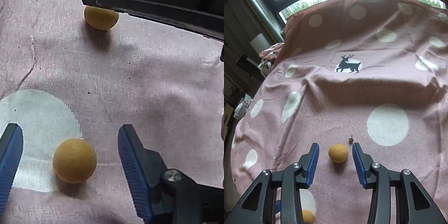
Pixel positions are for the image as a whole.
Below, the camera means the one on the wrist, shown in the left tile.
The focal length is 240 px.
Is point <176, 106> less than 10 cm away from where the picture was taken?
nope
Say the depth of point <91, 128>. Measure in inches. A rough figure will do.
6 in
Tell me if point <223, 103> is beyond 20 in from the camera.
nope
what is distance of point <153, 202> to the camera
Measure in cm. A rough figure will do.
8 cm
